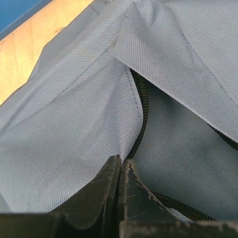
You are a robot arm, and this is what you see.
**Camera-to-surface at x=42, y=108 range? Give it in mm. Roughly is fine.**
200

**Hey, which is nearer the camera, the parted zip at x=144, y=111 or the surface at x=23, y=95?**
parted zip at x=144, y=111

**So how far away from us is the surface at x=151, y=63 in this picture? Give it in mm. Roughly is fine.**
170

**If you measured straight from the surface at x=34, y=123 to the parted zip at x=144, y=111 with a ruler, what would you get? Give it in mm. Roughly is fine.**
81

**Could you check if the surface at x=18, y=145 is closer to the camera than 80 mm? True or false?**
False

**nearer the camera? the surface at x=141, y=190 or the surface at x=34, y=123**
surface at x=141, y=190

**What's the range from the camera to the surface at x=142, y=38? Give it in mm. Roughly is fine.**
180

